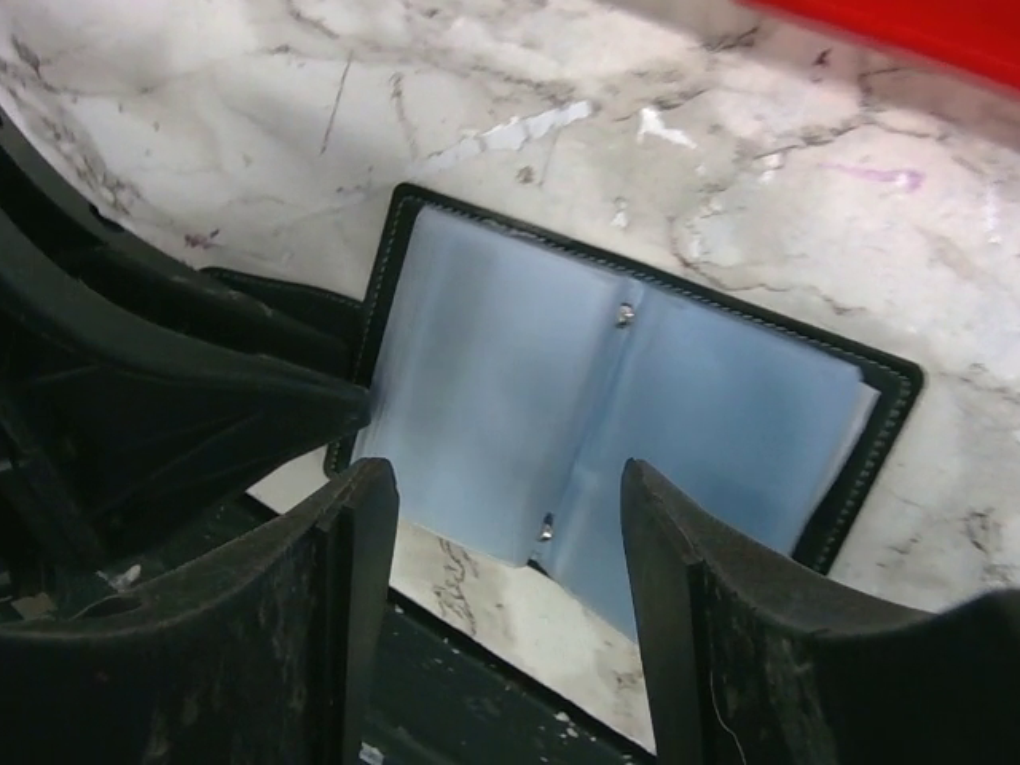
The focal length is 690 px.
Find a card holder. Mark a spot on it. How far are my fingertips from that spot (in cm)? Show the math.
Where the fingertips would meet: at (505, 474), depth ≈ 14.9 cm
Card holder: at (557, 362), depth ≈ 20.2 cm
Forward = object depth - fingertip depth = 20.2 - 14.9 = 5.3 cm
Right of the fingertips ≈ 1.3 cm
Down from the fingertips ≈ -2.6 cm
Total distance = sqrt(forward^2 + right^2 + down^2) = sqrt(5.3^2 + 1.3^2 + (-2.6)^2) = 6.0 cm
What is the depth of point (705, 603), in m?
0.08
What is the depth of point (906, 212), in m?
0.18
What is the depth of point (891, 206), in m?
0.18
